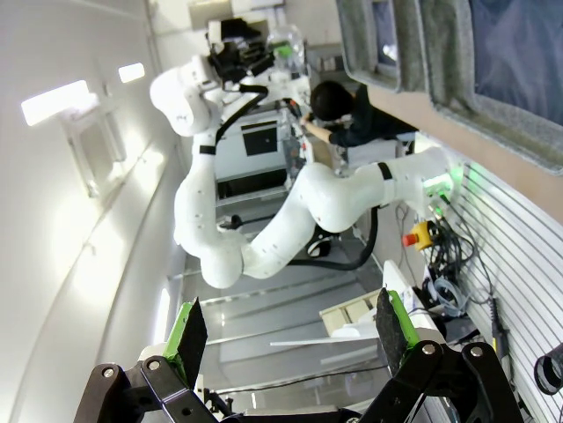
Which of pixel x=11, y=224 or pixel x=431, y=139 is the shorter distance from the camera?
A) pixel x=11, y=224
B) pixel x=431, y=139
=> B
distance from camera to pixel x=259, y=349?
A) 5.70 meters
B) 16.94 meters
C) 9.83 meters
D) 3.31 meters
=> D
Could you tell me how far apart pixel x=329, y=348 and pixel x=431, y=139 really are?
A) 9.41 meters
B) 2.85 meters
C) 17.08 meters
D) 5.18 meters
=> B
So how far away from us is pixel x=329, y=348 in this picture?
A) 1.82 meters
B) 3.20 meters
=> B
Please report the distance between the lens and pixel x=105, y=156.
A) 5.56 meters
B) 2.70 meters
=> B
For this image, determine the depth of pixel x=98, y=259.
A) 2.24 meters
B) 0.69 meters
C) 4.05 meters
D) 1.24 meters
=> A
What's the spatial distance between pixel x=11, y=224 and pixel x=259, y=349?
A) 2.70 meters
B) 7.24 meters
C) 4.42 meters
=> A
